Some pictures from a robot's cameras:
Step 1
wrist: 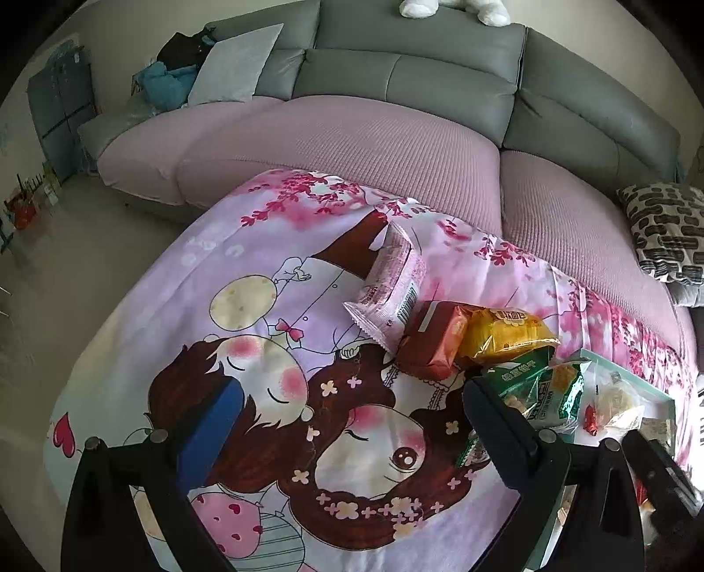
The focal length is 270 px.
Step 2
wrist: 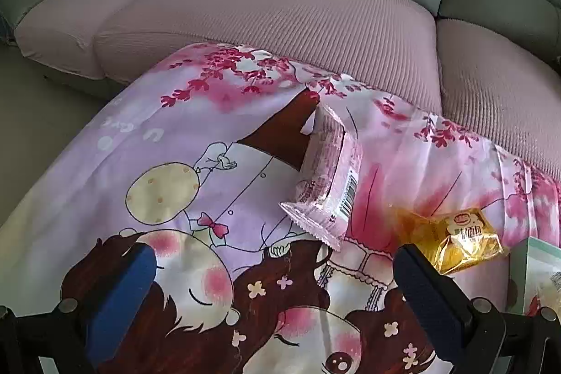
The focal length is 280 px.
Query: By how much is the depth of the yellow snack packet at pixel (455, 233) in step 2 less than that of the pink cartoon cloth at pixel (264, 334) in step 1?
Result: 53 millimetres.
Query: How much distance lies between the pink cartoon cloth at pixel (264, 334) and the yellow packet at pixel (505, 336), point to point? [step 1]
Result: Roughly 203 millimetres.
